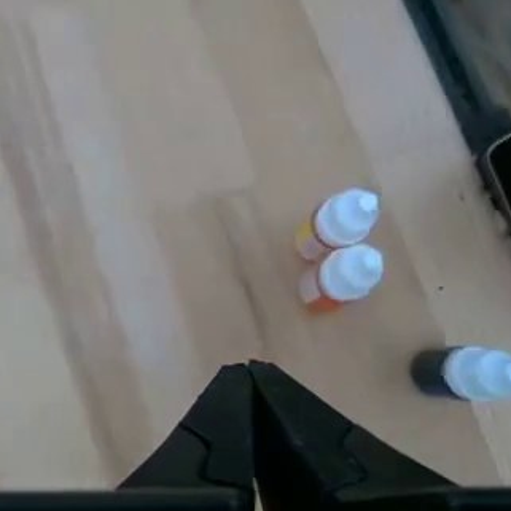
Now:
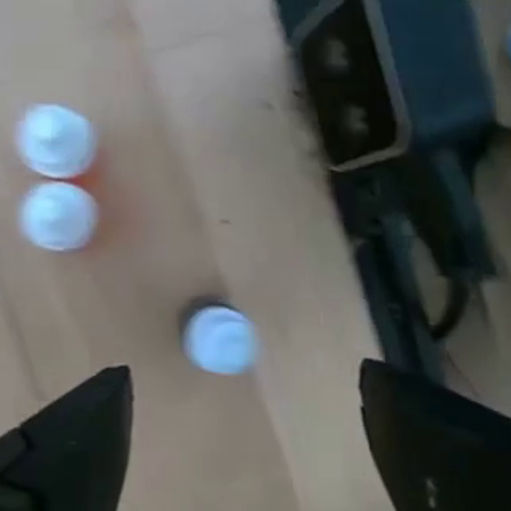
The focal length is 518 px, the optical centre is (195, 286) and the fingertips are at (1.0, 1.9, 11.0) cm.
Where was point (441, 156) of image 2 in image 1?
out of view
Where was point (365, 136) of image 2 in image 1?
out of view
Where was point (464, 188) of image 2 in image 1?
out of view
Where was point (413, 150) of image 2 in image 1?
out of view
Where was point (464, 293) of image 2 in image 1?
out of view
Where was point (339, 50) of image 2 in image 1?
out of view
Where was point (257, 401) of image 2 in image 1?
[477, 435]
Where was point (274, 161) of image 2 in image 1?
[473, 241]
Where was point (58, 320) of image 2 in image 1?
[312, 370]
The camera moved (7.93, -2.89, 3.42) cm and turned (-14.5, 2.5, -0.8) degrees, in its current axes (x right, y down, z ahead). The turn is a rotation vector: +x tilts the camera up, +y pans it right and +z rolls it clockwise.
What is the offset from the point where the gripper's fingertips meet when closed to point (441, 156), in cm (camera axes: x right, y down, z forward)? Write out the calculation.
Match in image 1: out of view, so can't triangulate
Estimated depth ≈ 13.2 cm
Right of the camera = (x - centre x) * depth / focal length = (441 - 195) * 13.2 / 518 = 6.3 cm
Down from the camera = (y - centre y) * depth / focal length = (156 - 286) * 13.2 / 518 = -3.3 cm
Offset = (right, down, depth) - fingertips = (6.3, -3.3, 13.2) - (1.0, 1.9, 11.0) = (5.3, -5.2, 2.2) cm
Between the fingers? no
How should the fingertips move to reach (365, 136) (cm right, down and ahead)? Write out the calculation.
Match in image 1: out of view, so can't triangulate
Estimated depth ≈ 13.8 cm
Right of the camera = (x - centre x) * depth / focal length = (365 - 195) * 13.8 / 518 = 4.5 cm
Down from the camera = (y - centre y) * depth / focal length = (136 - 286) * 13.8 / 518 = -4.0 cm
Offset = (right, down, depth) - fingertips = (4.5, -4.0, 13.8) - (1.0, 1.9, 11.0) = (3.5, -5.9, 2.8) cm
Between the fingers? no
